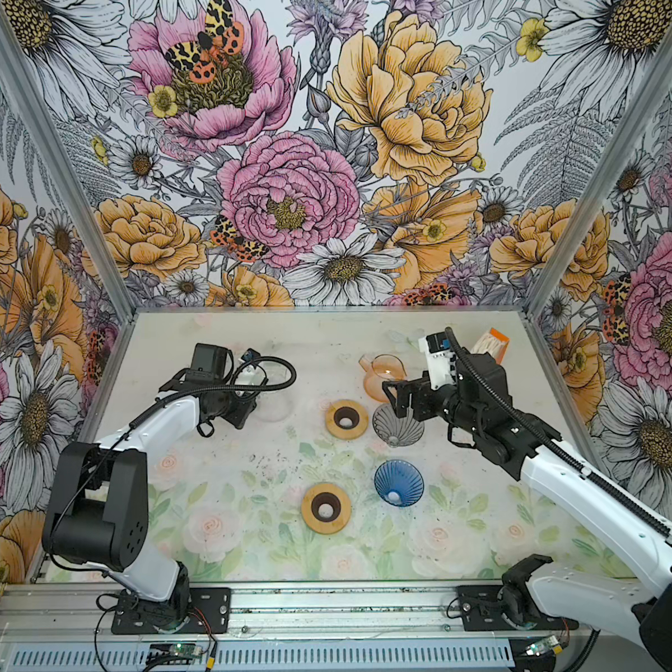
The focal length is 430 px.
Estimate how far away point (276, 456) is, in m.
0.946
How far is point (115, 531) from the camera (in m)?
0.455
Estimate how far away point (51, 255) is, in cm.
92.1
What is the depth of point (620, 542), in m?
0.460
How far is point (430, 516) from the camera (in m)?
0.866
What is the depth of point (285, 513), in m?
0.867
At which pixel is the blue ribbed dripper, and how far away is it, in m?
(401, 485), 0.870 m
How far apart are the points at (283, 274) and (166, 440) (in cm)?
70.9
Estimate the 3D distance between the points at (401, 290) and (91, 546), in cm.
100.2
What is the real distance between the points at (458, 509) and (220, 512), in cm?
49.0
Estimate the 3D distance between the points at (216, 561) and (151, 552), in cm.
26.3
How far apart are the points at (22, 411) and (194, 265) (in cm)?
54.2
